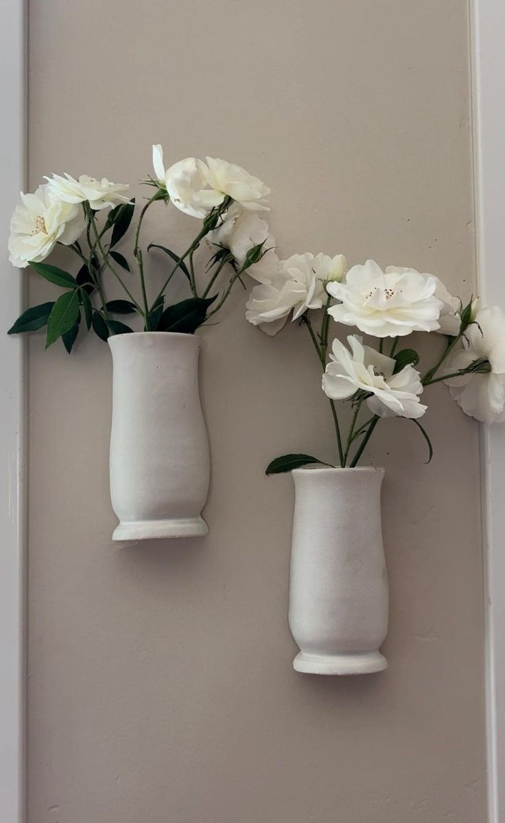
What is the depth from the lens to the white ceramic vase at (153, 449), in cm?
70.6
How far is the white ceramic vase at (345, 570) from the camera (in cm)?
70.0
